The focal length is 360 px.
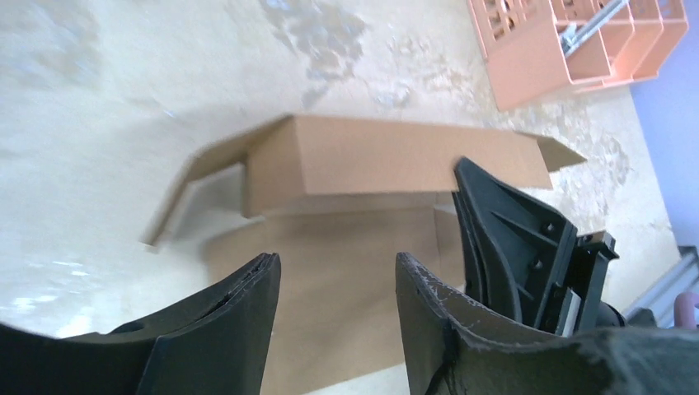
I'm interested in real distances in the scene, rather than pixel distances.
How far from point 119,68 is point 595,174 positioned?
1.884 ft

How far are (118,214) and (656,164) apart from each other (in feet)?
2.500

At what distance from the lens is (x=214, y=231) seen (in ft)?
0.865

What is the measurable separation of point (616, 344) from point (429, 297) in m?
0.064

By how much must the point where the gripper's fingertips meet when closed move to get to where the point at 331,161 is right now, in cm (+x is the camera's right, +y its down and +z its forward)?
(-0.5, -4.7, 4.8)

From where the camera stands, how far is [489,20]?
1.334 feet

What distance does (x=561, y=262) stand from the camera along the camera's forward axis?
21.2cm

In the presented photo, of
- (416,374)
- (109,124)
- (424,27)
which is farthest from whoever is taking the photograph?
(424,27)

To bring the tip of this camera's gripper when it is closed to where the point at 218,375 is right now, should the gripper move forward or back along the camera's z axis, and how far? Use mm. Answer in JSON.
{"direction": "back", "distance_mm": 68}

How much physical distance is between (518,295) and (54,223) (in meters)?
0.288

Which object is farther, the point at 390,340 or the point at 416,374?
the point at 390,340

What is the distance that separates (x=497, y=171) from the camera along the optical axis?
0.253 m

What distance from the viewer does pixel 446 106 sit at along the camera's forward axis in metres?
0.386

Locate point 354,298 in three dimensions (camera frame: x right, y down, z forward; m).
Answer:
(-0.001, 0.085, 0.308)

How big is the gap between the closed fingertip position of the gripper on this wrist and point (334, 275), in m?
0.159

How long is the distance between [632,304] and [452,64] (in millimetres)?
431

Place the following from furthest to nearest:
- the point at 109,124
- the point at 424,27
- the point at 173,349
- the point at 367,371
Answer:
1. the point at 424,27
2. the point at 367,371
3. the point at 109,124
4. the point at 173,349

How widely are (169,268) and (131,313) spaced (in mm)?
36

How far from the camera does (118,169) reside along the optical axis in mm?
240

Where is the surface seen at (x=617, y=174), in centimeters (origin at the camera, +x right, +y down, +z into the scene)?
(39.7, -3.9, 52.9)

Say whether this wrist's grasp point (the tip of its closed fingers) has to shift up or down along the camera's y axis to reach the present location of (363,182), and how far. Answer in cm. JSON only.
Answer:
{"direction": "up", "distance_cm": 3.5}

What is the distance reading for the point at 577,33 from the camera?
0.364 m

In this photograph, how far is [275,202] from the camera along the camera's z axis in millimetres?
205

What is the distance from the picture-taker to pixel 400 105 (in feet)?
1.172

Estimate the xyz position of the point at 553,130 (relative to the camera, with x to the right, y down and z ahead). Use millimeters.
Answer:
(265, -94, 469)

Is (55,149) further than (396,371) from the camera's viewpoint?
No

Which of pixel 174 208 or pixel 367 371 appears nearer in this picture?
pixel 174 208
